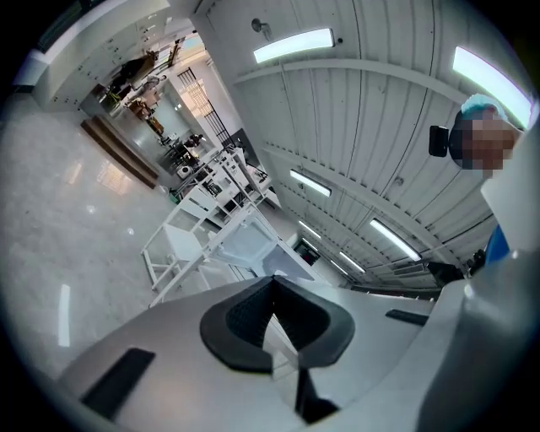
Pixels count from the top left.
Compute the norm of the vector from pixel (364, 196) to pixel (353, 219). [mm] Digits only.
1287
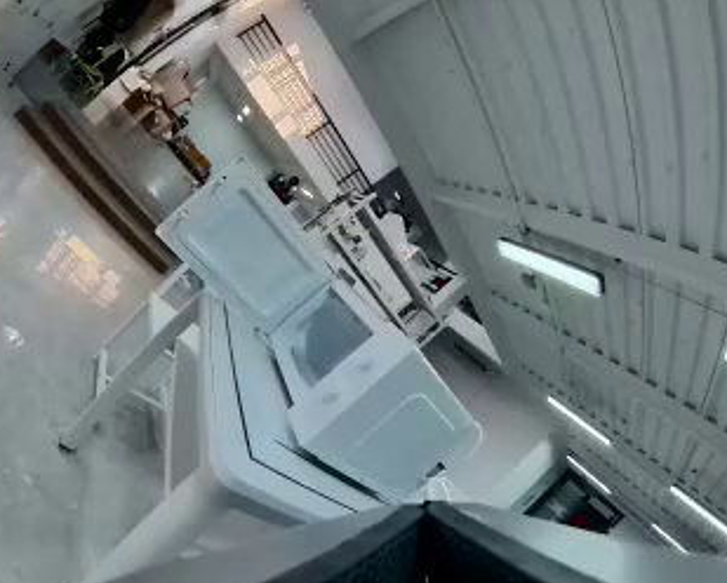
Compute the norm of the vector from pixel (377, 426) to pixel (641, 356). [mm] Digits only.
3543
